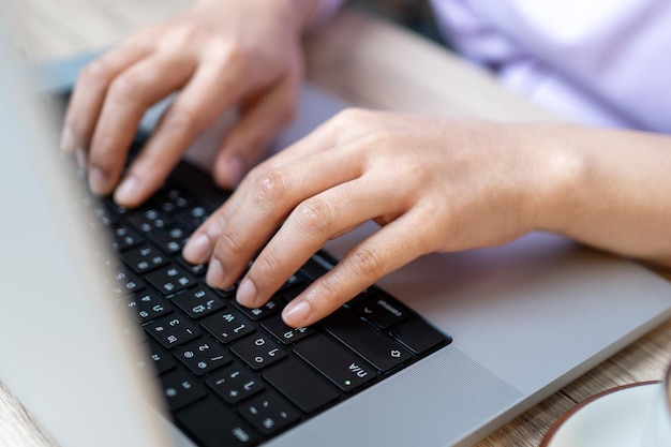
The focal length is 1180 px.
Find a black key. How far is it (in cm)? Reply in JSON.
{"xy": [366, 340], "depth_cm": 44.0}
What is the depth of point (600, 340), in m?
0.45
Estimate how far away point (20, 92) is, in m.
0.29
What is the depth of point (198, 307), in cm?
44.8
